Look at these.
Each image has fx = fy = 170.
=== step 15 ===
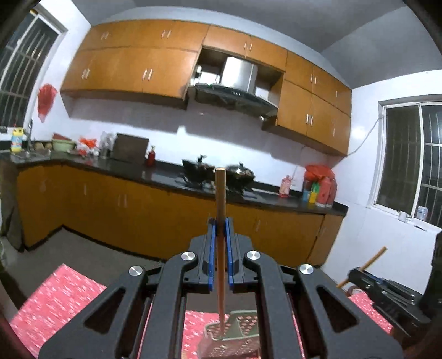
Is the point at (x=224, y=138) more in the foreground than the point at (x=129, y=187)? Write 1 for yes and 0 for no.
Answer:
0
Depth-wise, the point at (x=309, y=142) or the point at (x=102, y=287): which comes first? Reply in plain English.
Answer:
The nearer one is the point at (x=102, y=287).
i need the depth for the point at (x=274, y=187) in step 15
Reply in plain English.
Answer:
About 6.6 feet.
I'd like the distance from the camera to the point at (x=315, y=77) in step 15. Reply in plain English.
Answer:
I'd say 5.0 feet.
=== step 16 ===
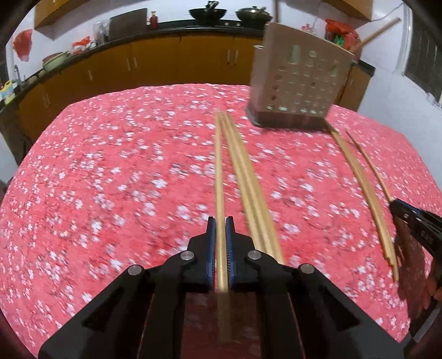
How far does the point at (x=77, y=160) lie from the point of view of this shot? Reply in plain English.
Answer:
0.5 feet.
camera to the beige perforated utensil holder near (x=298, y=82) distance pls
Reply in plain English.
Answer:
About 0.6 feet from the camera.
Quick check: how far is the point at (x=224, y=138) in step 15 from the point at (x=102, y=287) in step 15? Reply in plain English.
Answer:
approx 5.8 feet
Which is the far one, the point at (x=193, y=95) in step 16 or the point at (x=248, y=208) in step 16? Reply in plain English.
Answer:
The point at (x=193, y=95) in step 16 is deeper.
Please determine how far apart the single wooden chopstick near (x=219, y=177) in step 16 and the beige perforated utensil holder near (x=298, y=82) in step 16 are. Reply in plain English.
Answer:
About 0.5 feet.
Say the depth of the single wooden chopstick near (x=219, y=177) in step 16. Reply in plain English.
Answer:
Somewhere near 0.5 feet.
